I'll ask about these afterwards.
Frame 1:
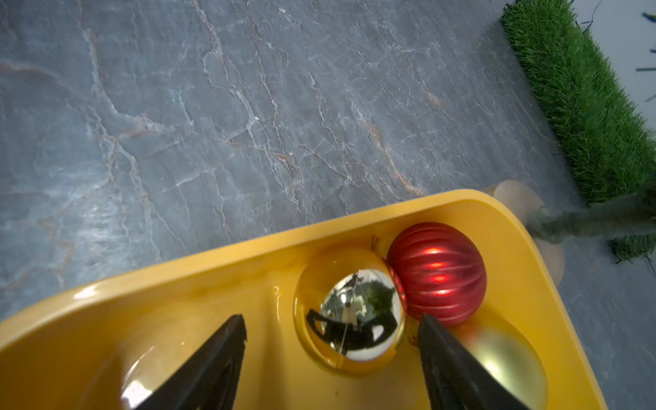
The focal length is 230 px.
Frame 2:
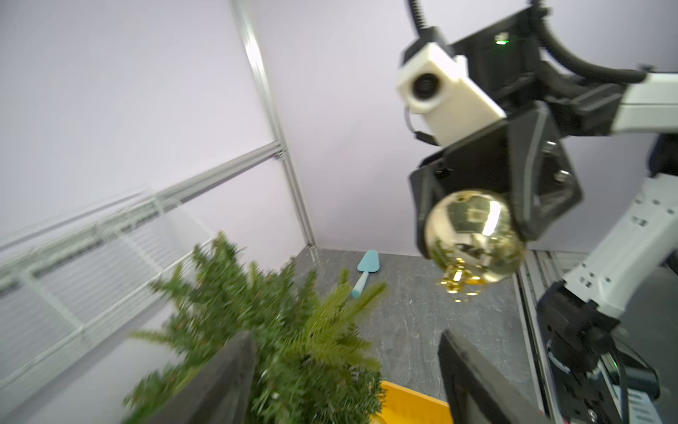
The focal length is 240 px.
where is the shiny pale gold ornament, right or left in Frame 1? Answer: right
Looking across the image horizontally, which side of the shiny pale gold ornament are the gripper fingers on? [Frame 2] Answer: left
